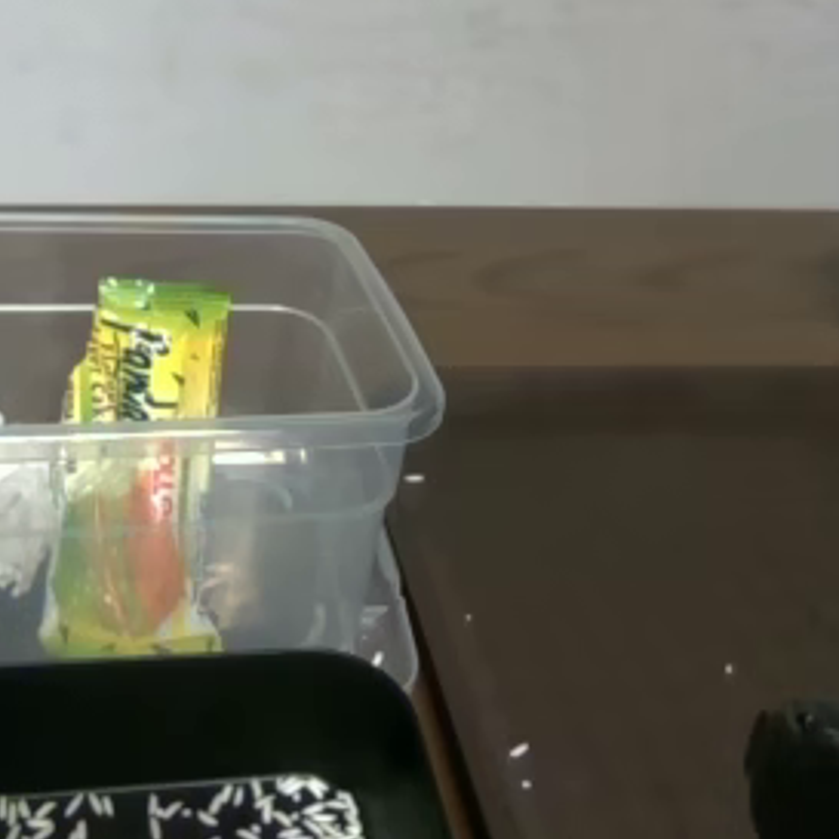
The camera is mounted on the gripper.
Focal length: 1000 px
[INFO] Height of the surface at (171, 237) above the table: 9.0 centimeters
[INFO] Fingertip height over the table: 15.6 centimeters
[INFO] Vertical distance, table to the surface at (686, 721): 0.0 centimeters
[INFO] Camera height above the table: 23.6 centimeters
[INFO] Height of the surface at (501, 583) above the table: 0.0 centimeters
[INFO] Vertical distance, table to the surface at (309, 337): 6.2 centimeters
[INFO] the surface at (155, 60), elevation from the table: 8.1 centimeters
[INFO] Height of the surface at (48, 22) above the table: 9.8 centimeters
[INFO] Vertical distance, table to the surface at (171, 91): 6.4 centimeters
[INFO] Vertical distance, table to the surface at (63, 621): 3.7 centimeters
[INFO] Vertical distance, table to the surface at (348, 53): 9.0 centimeters
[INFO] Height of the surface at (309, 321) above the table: 6.7 centimeters
